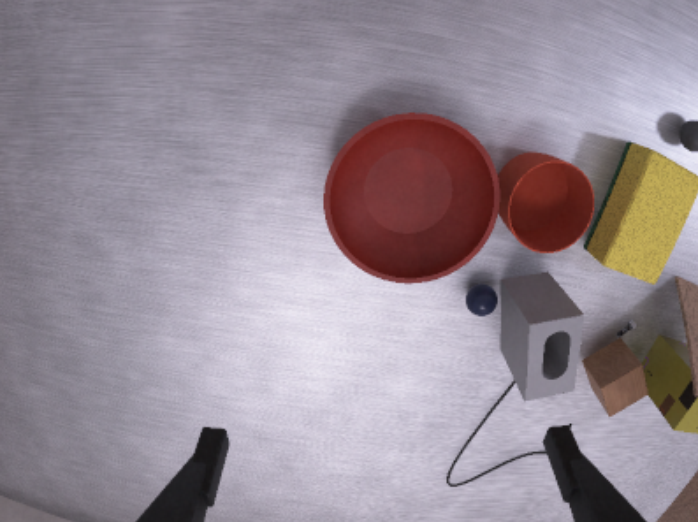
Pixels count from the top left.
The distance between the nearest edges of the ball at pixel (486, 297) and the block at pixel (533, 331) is 0.008 meters.
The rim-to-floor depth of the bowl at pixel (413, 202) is 0.031 meters.
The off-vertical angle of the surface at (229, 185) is 90°.
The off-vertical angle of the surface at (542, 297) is 0°.
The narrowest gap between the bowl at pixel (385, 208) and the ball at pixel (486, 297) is 0.041 meters.
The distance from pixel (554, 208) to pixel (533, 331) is 0.113 meters.
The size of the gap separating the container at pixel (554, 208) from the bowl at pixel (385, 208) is 0.005 meters.
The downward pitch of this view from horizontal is 66°.
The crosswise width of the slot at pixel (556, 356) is 0.024 meters.
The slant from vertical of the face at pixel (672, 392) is 0°.
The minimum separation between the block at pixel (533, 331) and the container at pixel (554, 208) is 0.041 meters.
